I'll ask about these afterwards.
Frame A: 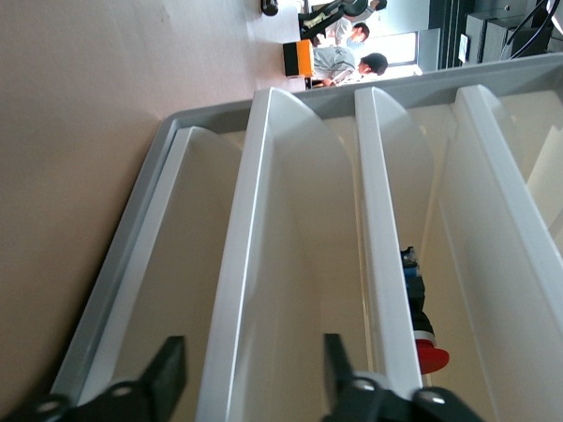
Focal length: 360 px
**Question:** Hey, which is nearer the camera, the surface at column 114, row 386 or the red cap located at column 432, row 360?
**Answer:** surface at column 114, row 386

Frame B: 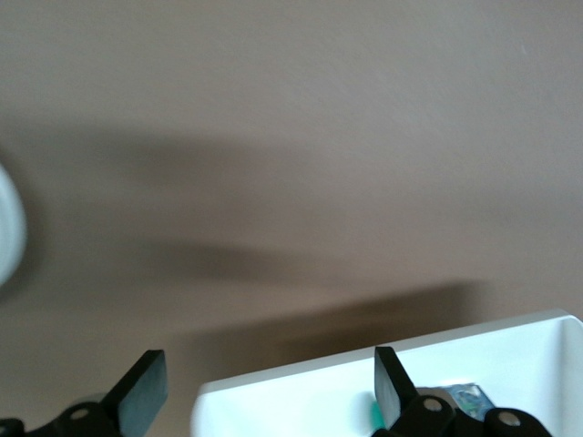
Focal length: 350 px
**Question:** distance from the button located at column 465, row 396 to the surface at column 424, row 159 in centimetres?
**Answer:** 17.8

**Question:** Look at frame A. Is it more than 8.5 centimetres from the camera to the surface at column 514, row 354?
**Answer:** yes

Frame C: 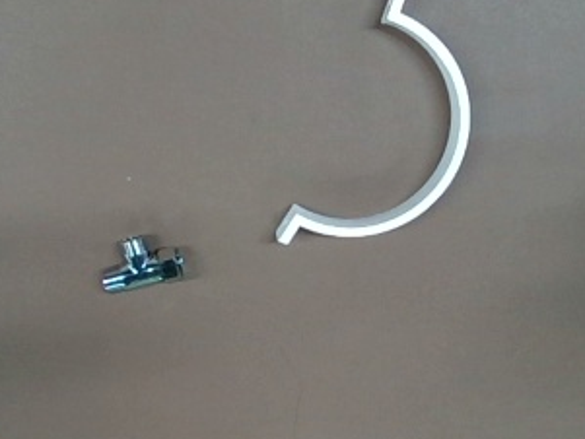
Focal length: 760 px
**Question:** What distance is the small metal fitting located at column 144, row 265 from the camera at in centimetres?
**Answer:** 53.5

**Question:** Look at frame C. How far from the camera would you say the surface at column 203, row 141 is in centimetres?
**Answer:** 53.6

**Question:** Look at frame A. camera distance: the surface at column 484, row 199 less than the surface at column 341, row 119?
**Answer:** yes

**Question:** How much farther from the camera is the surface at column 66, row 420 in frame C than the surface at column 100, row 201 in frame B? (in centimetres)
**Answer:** 30.1

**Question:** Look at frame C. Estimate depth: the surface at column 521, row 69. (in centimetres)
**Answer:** 54.4

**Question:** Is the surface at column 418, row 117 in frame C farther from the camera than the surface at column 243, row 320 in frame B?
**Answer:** yes

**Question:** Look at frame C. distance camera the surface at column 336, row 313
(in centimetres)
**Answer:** 56.8

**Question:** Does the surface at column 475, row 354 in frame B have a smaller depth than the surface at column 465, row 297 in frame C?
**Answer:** yes

